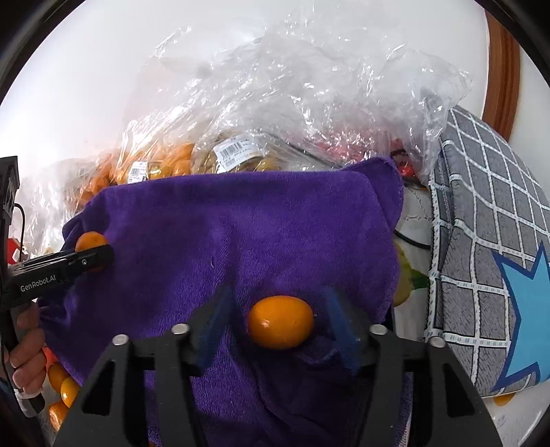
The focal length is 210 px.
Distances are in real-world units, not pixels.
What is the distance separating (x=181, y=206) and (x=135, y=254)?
0.226ft

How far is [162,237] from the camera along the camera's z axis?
185 mm

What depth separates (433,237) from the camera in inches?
5.07

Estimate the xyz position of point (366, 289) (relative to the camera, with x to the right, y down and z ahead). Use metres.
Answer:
(0.051, 0.032, 0.112)

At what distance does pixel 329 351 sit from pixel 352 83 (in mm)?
210

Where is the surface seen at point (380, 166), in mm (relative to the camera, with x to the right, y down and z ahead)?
(85, -56, 156)

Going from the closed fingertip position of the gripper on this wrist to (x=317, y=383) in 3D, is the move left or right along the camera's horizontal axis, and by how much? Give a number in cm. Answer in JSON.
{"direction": "right", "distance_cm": 2.0}

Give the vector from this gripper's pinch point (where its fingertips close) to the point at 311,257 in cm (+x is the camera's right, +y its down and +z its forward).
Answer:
(2.3, -2.0, 2.5)

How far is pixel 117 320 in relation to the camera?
129 mm

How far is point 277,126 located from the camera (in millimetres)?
205

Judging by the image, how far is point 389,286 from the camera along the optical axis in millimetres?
100

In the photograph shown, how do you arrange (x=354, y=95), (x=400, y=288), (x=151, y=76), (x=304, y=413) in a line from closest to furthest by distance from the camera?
(x=304, y=413) < (x=400, y=288) < (x=354, y=95) < (x=151, y=76)

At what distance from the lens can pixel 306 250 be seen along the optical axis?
158mm

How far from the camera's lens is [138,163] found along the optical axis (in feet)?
0.82

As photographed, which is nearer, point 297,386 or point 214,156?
point 297,386

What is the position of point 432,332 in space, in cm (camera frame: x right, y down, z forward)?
(9.2, 5.9, 9.2)

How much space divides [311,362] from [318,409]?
0.101 ft

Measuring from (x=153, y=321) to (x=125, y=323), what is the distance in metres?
0.03

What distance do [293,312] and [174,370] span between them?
0.07 metres

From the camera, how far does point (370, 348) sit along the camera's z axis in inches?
2.62

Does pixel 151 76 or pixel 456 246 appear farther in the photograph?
pixel 151 76

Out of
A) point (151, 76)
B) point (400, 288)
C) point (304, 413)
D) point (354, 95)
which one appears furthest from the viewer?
point (151, 76)

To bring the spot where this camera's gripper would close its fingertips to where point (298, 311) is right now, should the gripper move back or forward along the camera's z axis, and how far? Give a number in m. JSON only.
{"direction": "back", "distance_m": 0.025}

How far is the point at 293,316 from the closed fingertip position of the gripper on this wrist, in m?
0.03

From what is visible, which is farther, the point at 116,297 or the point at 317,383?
the point at 116,297

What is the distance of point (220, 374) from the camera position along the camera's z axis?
0.10m

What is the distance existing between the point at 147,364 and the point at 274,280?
99 millimetres
